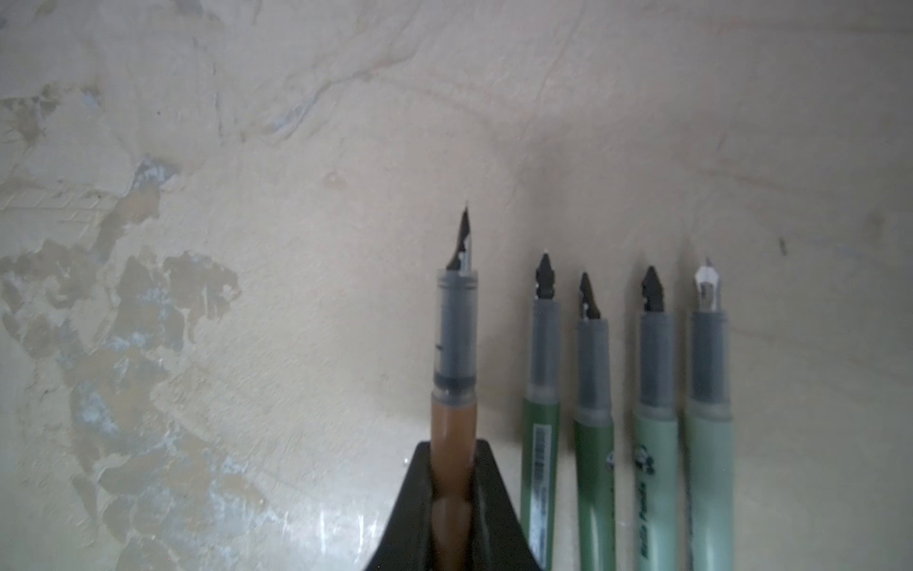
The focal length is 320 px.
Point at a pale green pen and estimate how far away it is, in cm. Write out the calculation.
Pixel: (708, 415)
Opposite edges: (686, 416), (731, 414)
Size in the image = sqrt((731 - 686)**2 + (416 - 414)**2) = 45 px
Physical size ~ 1.3 cm
Distance from the camera = focal length * physical size / size in the image = 320 * 1.3 / 45 = 9.2 cm
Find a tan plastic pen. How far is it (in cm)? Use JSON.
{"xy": [448, 546], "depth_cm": 7.7}
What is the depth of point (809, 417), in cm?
10.0
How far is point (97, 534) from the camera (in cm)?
14.2
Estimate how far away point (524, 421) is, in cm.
10.7
